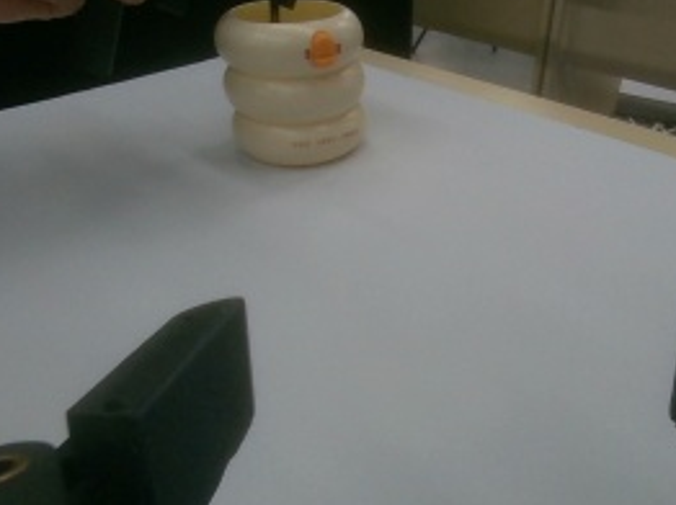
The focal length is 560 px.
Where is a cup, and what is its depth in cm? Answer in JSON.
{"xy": [295, 76], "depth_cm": 37.4}
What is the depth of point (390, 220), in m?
0.36
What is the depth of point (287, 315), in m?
0.29
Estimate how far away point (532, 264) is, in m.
0.33
